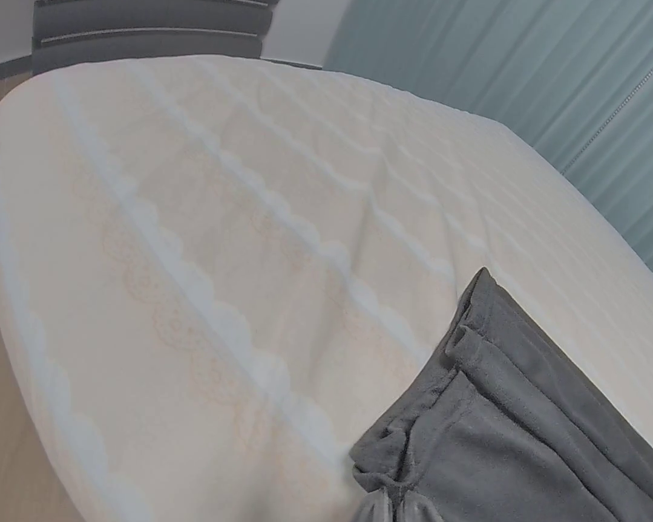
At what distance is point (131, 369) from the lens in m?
0.114

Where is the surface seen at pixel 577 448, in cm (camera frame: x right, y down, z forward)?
(16.3, 11.8, 13.7)

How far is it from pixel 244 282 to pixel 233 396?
0.196 ft

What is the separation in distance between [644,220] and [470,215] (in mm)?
1468

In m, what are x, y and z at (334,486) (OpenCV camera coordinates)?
(0.000, 0.087, 0.103)

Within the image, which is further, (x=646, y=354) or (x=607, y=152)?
(x=607, y=152)

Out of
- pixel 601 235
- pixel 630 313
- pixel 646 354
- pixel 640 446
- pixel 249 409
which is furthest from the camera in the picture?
pixel 601 235

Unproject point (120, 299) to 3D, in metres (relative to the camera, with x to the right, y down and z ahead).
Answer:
(-0.094, 0.013, 0.134)

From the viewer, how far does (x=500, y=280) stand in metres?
0.252

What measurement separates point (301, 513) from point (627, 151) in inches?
69.29

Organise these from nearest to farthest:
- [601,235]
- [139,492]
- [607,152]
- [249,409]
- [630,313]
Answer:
[139,492], [249,409], [630,313], [601,235], [607,152]

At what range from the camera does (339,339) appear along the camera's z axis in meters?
0.154

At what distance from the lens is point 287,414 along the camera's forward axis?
0.394ft

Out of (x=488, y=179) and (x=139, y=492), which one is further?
(x=488, y=179)

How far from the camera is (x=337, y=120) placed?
1.227ft

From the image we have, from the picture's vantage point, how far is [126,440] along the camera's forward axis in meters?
0.096

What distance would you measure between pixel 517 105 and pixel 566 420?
5.680 feet

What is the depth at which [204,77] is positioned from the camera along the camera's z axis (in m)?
0.333

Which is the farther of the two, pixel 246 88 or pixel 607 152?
pixel 607 152

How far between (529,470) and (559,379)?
0.085 meters

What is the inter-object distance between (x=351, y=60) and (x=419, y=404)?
2495 mm

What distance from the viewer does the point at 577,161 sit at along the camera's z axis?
1210 mm

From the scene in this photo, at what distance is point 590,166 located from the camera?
1.167 meters
